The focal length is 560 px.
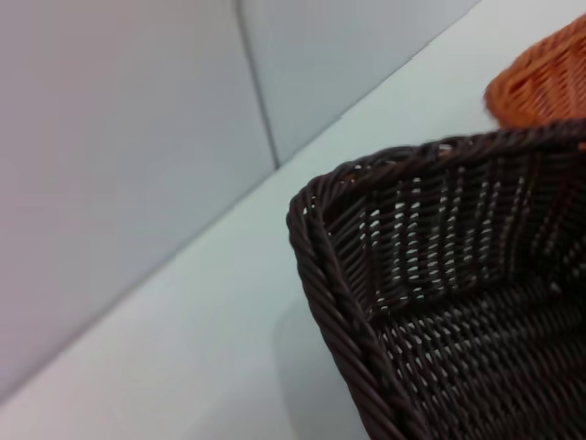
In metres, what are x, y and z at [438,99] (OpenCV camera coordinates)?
(0.152, -0.124, 0.566)

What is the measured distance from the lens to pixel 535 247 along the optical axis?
1.397ft

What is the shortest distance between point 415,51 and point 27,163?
43.6cm

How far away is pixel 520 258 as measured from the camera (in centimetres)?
43.1

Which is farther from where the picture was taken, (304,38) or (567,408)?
(304,38)

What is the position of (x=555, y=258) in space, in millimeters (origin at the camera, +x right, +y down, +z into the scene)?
(202, 28, 424)

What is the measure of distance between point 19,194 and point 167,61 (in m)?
0.13

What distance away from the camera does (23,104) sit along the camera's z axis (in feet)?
1.09

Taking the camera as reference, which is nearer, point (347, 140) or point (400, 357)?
point (400, 357)

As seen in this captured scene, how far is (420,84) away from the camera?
0.59 meters

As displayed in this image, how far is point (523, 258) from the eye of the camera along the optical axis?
1.414 feet

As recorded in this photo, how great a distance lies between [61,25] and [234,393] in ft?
0.87

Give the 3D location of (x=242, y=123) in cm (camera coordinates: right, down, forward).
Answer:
(-3.9, -8.6, 48.2)

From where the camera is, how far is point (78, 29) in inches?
13.21

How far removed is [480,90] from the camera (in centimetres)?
56.3

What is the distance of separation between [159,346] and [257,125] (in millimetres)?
206

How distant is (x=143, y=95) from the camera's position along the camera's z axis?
1.287 feet

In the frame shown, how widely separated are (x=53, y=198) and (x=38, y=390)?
155 millimetres

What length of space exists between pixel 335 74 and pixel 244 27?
13.8 centimetres

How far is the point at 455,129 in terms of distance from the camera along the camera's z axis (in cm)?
53.0
